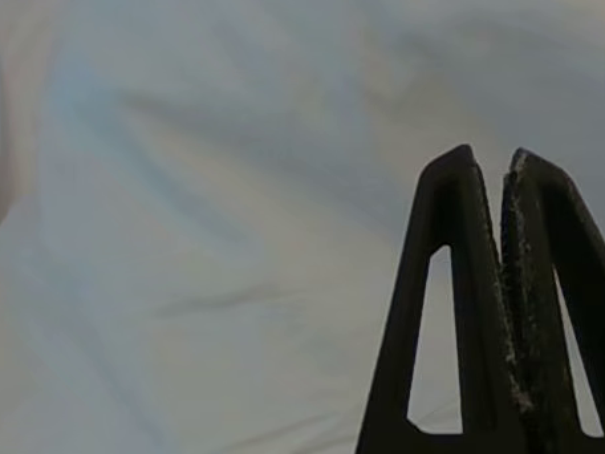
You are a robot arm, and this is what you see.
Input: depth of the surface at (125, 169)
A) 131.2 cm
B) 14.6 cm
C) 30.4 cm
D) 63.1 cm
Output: C) 30.4 cm
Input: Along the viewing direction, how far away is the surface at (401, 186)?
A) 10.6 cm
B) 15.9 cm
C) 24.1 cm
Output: C) 24.1 cm
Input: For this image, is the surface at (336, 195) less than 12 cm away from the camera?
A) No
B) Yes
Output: A) No
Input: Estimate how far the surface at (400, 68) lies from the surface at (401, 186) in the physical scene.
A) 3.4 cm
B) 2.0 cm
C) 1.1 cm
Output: A) 3.4 cm
